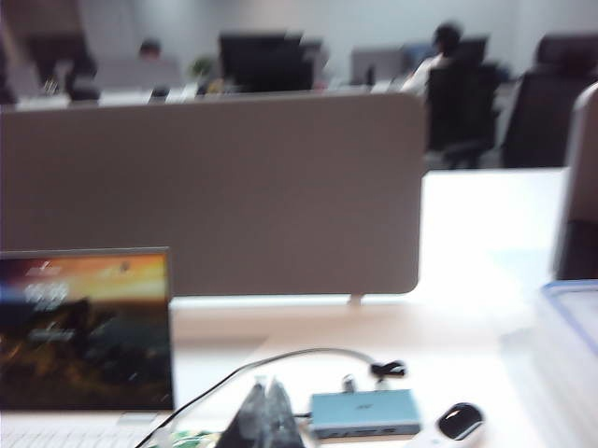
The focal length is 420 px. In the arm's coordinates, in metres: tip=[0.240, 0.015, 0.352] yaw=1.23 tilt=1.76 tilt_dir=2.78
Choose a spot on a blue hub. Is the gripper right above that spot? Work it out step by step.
Blue hub: pixel (365, 413)
Where the gripper would land: below the image
Gap right in the image: about 0.042 m
Gap up in the image: about 0.297 m
Image right, in the arm's axes = (cos(yaw), sin(yaw)) = (cos(1.23), sin(1.23)) = (0.334, 0.942)
Image up, in the arm's axes = (-sin(yaw), cos(yaw)) = (-0.942, 0.334)
Move = gap right * image right + gap up * image up = 0.042 * (0.334, 0.942) + 0.297 * (-0.942, 0.334) = (-0.266, 0.139) m
New position = tip + move = (0.240, 0.015) + (-0.266, 0.139) = (-0.026, 0.154) m
Length of the move = sqrt((-0.266)^2 + 0.139^2) = 0.300 m
Lined up (within 0.02 m)? 0.300 >= 0.02, so no
